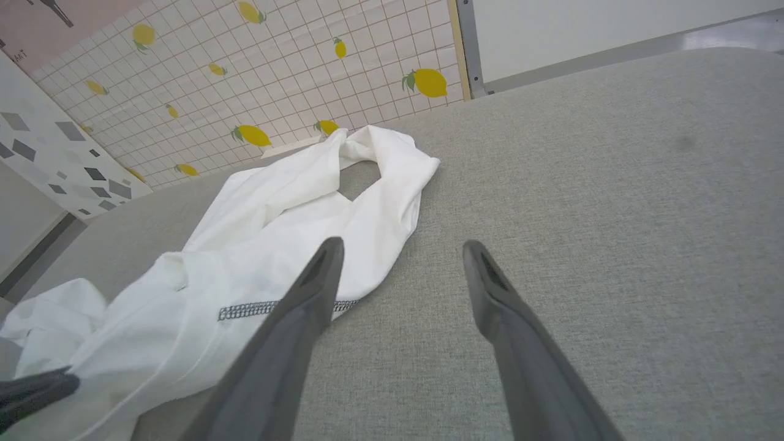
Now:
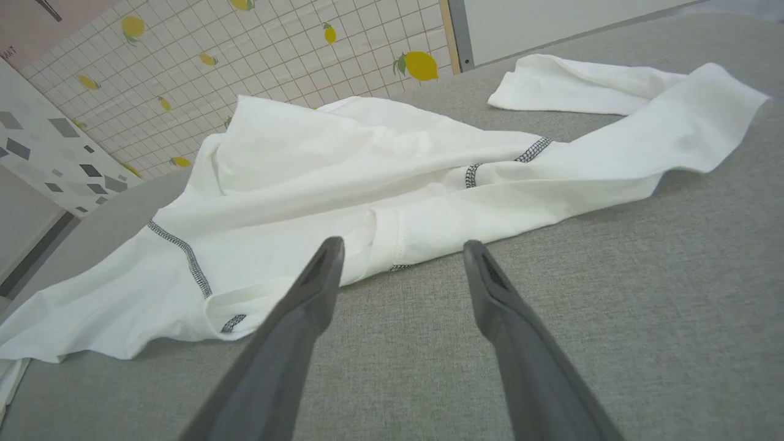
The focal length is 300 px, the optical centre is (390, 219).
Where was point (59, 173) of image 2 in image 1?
[63, 175]
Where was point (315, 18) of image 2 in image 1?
[326, 32]
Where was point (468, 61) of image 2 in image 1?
[477, 78]
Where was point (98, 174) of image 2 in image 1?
[102, 177]
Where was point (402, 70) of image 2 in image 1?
[411, 86]
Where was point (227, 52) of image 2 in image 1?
[237, 63]
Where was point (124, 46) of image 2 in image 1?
[134, 54]
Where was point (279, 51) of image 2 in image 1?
[289, 63]
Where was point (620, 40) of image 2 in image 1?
[640, 75]
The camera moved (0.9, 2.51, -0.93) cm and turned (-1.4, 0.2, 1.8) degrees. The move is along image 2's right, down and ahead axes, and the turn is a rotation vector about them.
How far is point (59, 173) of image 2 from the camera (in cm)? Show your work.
Same point in image 1: (63, 175)
Lens distortion: too large to triangulate
Depth by eye ≈ 116.3 cm
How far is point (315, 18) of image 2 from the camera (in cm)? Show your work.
Same point in image 1: (326, 32)
Lens distortion: small
Without the rotation = (326, 32) rotated by (1.4, -0.2, -1.8) degrees = (318, 24)
Parallax in y = 24 - 18 = 6 px, too small to triangulate
Depth by eye ≈ 75.7 cm
